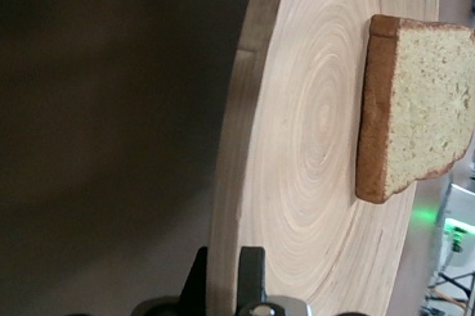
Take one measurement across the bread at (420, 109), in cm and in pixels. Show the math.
True span ≈ 10.2 cm
Edge pixels: (412, 183), (430, 22)
Apparent span = √((430 − 412)² + (183 − 22)²) = 162 px
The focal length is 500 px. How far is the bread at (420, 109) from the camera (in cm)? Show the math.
Distance = focal length × true span ÷ apparent span = 500 × 10.2 ÷ 162 = 31.5 cm
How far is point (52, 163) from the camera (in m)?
0.171
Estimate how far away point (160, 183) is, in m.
0.226
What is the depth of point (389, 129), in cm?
27.9
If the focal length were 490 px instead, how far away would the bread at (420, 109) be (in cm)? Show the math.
Distance = focal length × true span ÷ apparent span = 490 × 10.2 ÷ 162 = 30.9 cm
